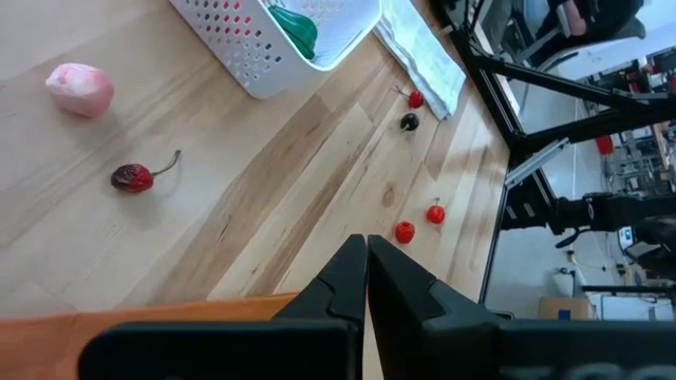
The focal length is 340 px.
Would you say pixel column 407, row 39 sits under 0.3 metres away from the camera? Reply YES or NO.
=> NO.
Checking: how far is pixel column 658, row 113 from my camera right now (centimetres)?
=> It's roughly 58.0 centimetres from the lens.
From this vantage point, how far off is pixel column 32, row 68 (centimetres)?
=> Depth: 20.1 centimetres.
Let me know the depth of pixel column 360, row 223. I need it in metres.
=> It's roughly 0.374 metres from the lens.
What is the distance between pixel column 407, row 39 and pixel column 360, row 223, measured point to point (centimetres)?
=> About 29.9 centimetres, straight-line.
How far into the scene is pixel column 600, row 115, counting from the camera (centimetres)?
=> Roughly 63.4 centimetres from the viewpoint.
